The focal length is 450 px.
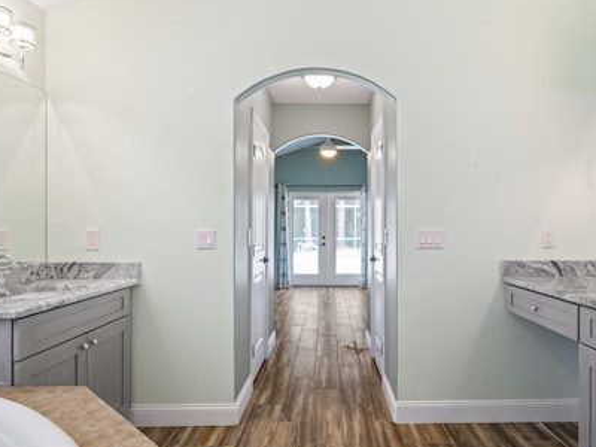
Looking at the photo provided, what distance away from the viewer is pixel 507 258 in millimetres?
2597

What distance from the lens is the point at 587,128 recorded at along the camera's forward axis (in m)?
2.58

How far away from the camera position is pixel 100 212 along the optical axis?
9.05 feet

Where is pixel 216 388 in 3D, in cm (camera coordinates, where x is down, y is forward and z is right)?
(97, 268, -47)

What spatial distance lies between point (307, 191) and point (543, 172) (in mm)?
6763

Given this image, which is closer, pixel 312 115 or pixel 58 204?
pixel 58 204

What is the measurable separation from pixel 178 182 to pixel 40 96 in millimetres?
920

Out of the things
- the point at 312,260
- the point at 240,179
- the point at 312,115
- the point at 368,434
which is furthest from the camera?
the point at 312,260

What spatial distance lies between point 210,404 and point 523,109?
99.7 inches

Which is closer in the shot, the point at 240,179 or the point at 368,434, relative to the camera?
the point at 368,434

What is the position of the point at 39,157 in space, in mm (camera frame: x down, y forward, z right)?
(-373, 2748, -1461)

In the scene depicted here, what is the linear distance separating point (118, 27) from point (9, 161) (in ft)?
3.16

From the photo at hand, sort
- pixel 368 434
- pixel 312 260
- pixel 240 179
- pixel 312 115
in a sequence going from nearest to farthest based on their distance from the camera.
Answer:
pixel 368 434, pixel 240 179, pixel 312 115, pixel 312 260

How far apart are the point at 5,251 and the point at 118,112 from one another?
0.96 metres

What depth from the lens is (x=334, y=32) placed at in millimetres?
2686

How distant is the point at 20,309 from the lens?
1716 mm

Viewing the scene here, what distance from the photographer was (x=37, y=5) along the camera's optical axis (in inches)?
109

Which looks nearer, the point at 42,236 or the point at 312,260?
the point at 42,236

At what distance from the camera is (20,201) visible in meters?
2.61

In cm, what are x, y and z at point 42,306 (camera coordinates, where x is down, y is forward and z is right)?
(32, 184, -98)

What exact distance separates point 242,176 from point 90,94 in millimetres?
971

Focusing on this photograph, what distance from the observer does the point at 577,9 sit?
8.50 feet

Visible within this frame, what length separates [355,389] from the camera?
3.19m
